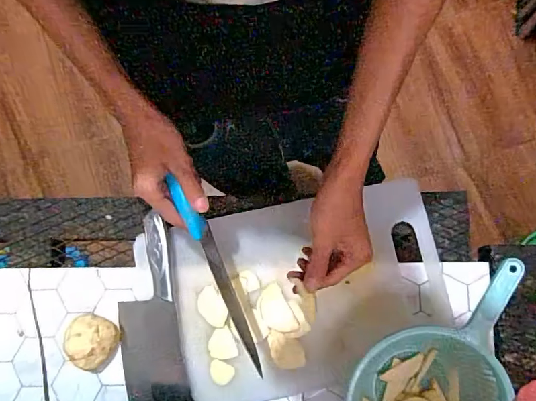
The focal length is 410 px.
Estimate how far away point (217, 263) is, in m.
0.431
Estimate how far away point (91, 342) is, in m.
0.499
